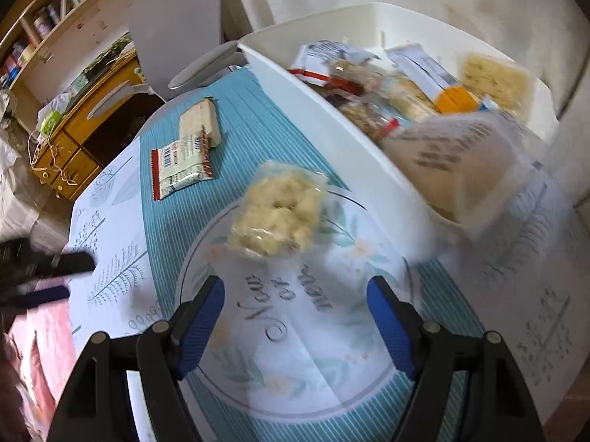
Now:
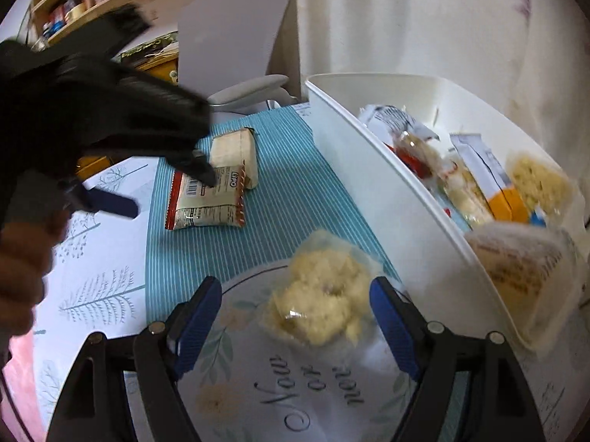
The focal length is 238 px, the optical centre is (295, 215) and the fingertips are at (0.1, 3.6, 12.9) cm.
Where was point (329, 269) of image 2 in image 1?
[276, 190]
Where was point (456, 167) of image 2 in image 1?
[396, 79]
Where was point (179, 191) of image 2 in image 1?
[158, 166]
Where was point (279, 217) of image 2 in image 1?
[240, 161]
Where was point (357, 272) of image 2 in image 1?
[304, 188]
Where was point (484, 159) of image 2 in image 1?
[422, 66]
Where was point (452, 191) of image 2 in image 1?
[394, 101]
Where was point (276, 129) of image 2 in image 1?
[232, 90]
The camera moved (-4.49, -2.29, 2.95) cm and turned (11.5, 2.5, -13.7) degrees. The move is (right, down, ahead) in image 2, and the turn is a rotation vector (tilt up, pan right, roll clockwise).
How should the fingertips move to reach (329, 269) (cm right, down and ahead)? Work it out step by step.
Same point in image 1: (276, 190)
Lens distortion: small
Corrected for the turn = (276, 190) rotated by (-11.5, -2.5, 13.7) degrees = (266, 232)
Disparity in x = 266 − 329 = -63 px
Pixels from centre = 266 − 295 = -29 px
Depth = (focal length × move right − pixels from centre × move ahead) / disparity = (238 × (-4.49) − (-29) × 2.95) / (-63) = (-1068.62 − (-85.55)) / (-63) = -983.07 / (-63) = 15.6 cm
Right of the camera = (x − centre x) × depth / focal length = (329 − 295) × 15.6 / 238 = 2.2 cm
Down from the camera = (y − centre y) × depth / focal length = (269 − 215) × 15.6 / 238 = 3.5 cm
From the fingertips = (right, down, depth) − fingertips = (2.2, 3.5, 15.6) − (0.1, 3.6, 12.9) = (2.1, -0.1, 2.7) cm
Between the fingers? no
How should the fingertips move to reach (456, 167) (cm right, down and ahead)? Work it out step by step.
Same point in image 1: (396, 79)
Lens distortion: too large to triangulate
Depth by eye ≈ 20.6 cm
Right of the camera ≈ 17.1 cm
Down from the camera ≈ -5.1 cm
From the fingertips = (right, down, depth) − fingertips = (17.1, -5.1, 20.6) − (0.1, 3.6, 12.9) = (17.0, -8.7, 7.7) cm
Between the fingers? no
